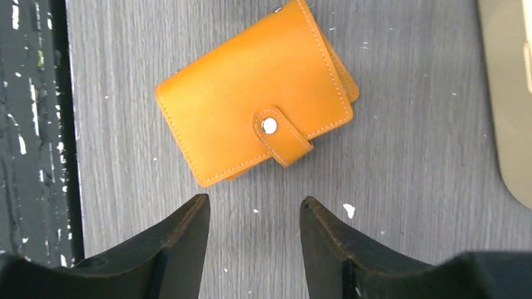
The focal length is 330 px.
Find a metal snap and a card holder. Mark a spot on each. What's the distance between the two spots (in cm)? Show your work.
Metal snap: pixel (268, 124), depth ≈ 19.3 cm
Card holder: pixel (266, 93), depth ≈ 19.3 cm
Gap in the image plane ≈ 1.8 cm
Depth gap = 19.3 - 19.3 = 0.0 cm
Distance = √(gap in the image plane² + depth gap²) = √(1.8² + 0.0²) = 1.8 cm
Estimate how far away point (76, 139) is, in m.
0.229
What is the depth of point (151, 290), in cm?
7.1
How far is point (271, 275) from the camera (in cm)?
23.2
